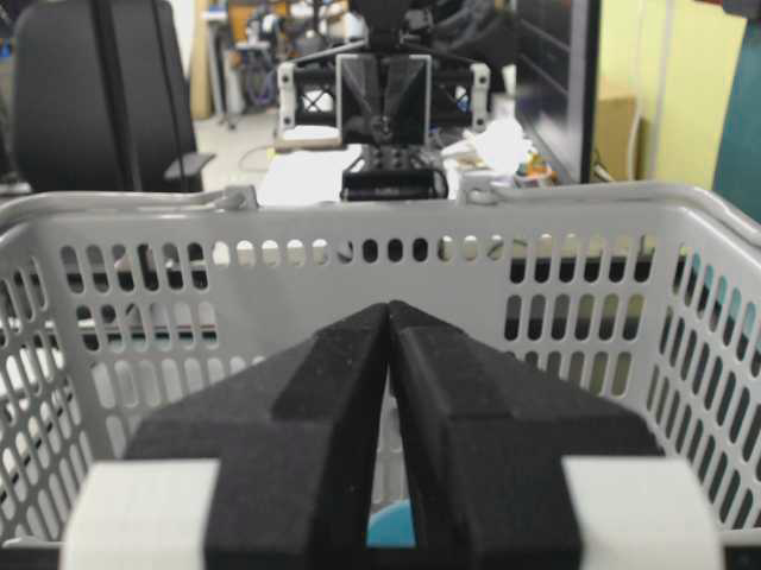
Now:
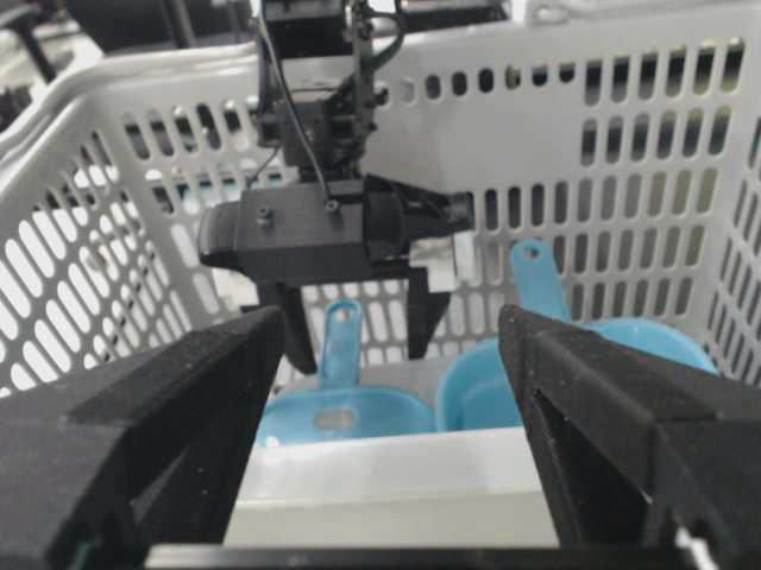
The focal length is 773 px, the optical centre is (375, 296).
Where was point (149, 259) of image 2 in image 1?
[64, 394]
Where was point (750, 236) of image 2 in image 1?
[663, 418]
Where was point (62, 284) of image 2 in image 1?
out of view
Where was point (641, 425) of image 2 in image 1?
on the gripper
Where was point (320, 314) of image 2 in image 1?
hidden
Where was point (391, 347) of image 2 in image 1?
hidden
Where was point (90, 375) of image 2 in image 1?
on the gripper
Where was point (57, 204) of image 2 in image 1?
out of view
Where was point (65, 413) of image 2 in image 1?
on the gripper
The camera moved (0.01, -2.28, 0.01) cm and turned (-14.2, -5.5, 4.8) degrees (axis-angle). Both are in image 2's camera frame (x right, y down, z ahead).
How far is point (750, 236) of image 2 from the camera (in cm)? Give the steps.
Match in image 1: (663, 418)
Lens distortion: small
Corrected for the turn = (663, 418) rotated by (14.2, 5.5, -4.8) degrees = (751, 198)
Shift in y = 198 - 236 = -38 px
Pixels from centre = 198 - 296 = -98 px
Depth = (focal length · move down - pixels from centre · move ahead) / shift = (773 · (-2.28) - (-98) · 0.01) / (-38) = (-1762.44 - (-0.98)) / (-38) = -1761.46 / (-38) = 46.4 cm
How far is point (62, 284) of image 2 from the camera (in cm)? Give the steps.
Match in image 1: out of view, so can't triangulate
Depth ≈ 41.4 cm
